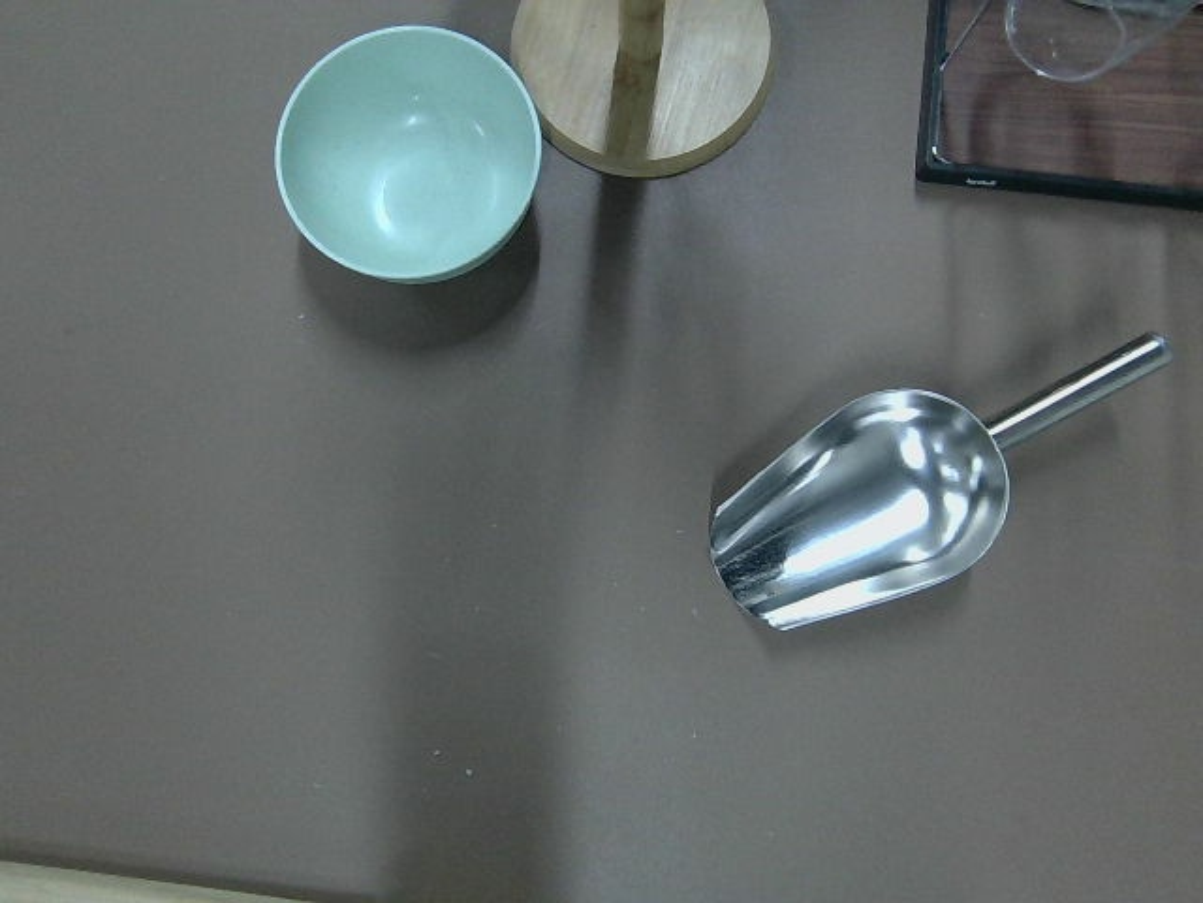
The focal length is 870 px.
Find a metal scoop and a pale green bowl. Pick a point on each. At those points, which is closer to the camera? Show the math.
Metal scoop: pixel (884, 503), depth ≈ 43.8 cm
Pale green bowl: pixel (406, 140), depth ≈ 48.3 cm
Comparison: 43.8 < 48.3
Closer to the camera: metal scoop
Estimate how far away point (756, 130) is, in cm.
49.3
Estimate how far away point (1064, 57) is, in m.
0.451
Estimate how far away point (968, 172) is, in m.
0.478
